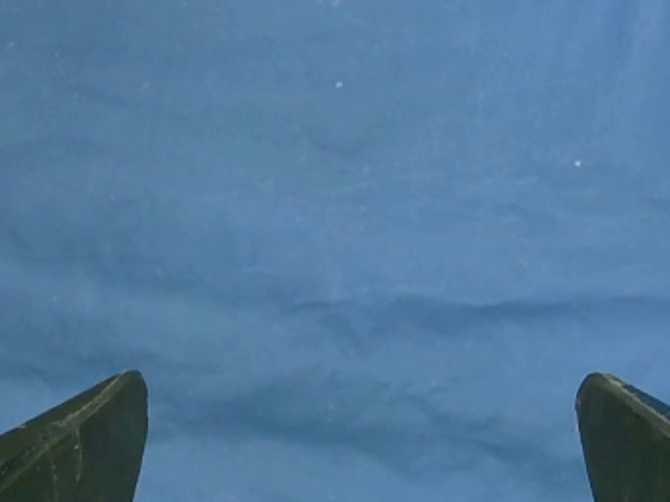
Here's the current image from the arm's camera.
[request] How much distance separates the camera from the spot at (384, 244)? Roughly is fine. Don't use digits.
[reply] fifteen inches
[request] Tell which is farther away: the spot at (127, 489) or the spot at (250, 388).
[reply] the spot at (250, 388)
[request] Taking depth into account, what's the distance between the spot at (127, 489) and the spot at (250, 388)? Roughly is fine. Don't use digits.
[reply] nine inches
